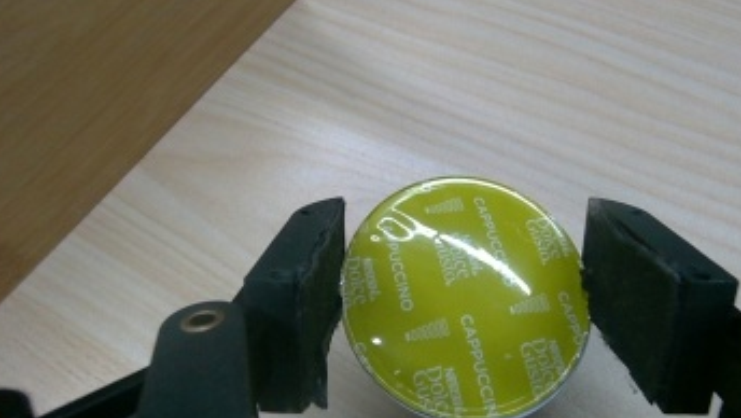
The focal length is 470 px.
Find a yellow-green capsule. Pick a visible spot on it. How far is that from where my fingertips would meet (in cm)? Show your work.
Where the fingertips would meet: at (460, 227), depth ≈ 11.2 cm
Yellow-green capsule: at (464, 298), depth ≈ 8.2 cm
Ahead = object depth - fingertip depth = 8.2 - 11.2 = -3.0 cm
Right of the fingertips ≈ -0.2 cm
Down from the fingertips ≈ 1.1 cm
Total distance = √(ahead² + right² + down²) = √((-3.0)² + (-0.2)² + 1.1²) = 3.2 cm
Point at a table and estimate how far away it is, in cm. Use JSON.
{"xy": [666, 72], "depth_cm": 18.2}
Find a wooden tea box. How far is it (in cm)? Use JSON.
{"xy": [98, 80], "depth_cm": 13.5}
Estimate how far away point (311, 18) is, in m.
0.196
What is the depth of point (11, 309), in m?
0.135
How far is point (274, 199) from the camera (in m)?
0.154
